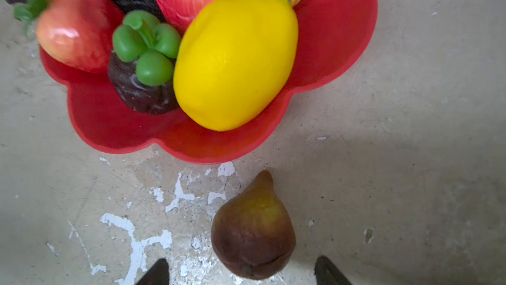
A grasp on the brown-yellow pear-shaped fruit located at column 252, row 234 requires a jaw opening of about 5.0 cm.
The desk located at column 428, row 191 lies at roughly 14.3 cm from the camera.
The distance from the camera to the brown-yellow pear-shaped fruit located at column 252, row 234 is 11.7 cm.
